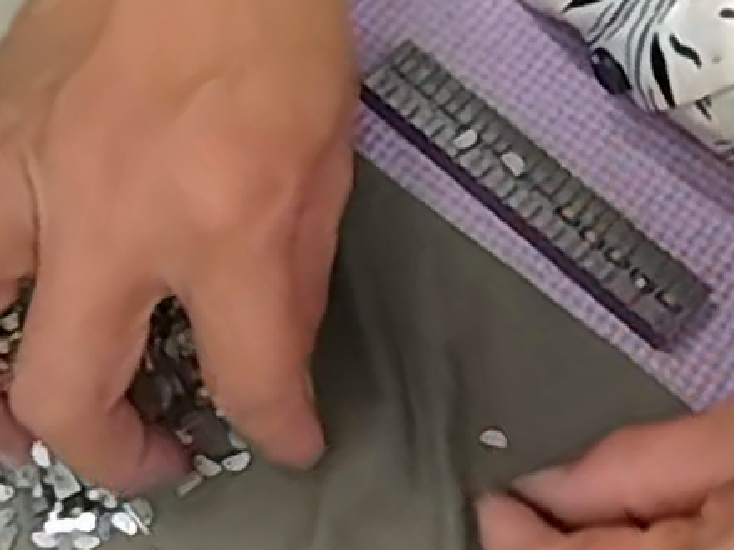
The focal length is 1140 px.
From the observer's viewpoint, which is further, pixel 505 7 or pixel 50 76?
pixel 505 7

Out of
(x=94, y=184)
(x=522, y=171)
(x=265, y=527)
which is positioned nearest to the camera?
(x=94, y=184)

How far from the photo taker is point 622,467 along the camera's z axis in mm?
239

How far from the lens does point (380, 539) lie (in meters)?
0.257

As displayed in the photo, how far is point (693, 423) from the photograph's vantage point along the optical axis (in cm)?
23.6

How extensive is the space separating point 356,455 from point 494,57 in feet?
0.381

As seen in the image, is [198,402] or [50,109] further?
[198,402]

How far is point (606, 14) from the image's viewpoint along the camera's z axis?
10.70 inches

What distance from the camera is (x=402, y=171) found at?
0.966 ft

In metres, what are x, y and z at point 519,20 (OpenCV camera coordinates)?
(0.041, -0.069, 0.313)

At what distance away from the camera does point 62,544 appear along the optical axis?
9.84 inches

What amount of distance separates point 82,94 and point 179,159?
24 millimetres

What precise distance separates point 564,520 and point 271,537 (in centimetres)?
6.5

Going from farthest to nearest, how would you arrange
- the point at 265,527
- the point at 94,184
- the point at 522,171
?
the point at 522,171 > the point at 265,527 > the point at 94,184

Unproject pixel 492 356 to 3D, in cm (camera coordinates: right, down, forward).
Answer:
(3.1, 2.0, 28.2)

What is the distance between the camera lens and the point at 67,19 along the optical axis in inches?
8.77

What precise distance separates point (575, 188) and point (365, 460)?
86mm

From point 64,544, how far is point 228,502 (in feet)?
0.123

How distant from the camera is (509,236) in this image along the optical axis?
0.958 ft

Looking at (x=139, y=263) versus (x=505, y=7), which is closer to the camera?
(x=139, y=263)

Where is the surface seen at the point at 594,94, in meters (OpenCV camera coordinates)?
(0.060, -0.048, 0.307)

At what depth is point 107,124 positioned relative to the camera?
203 mm
